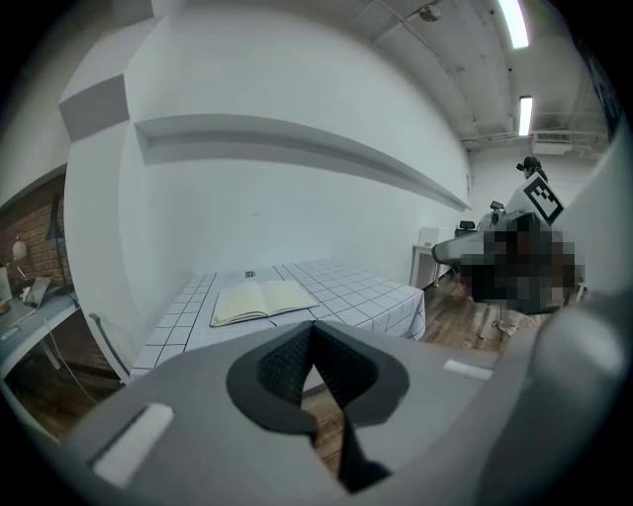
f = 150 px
Tell me which of the ledge near x=297, y=157 and the surface at x=204, y=221 is more distant from the lens. Return JSON.
Answer: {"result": "ledge near x=297, y=157"}
How far does the surface at x=330, y=131 lie from the point of view of this shot? Answer in inches. Return JSON.
Answer: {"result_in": 26.4}
What's the depth of the surface at x=180, y=210 in this frame? Answer in inches. Return JSON.
Answer: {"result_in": 21.4}
Need depth of the surface at x=301, y=217 from the camera. Answer in inches. Return JSON.
Answer: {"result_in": 33.2}
distance camera the surface at x=390, y=230
Answer in inches. Return JSON.
Answer: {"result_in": 49.2}
Compute the norm of the vector from the ledge near x=297, y=157 to the surface at x=180, y=210. Answer in inches. Return JSON.
Answer: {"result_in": 26.1}
The surface at x=390, y=230 to the surface at x=388, y=192, how far? Answer in inches. Return JSON.
Answer: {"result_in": 13.4}
So is the surface at x=388, y=192 further from the camera than 30 inches, would you say? Return JSON.
Answer: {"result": true}
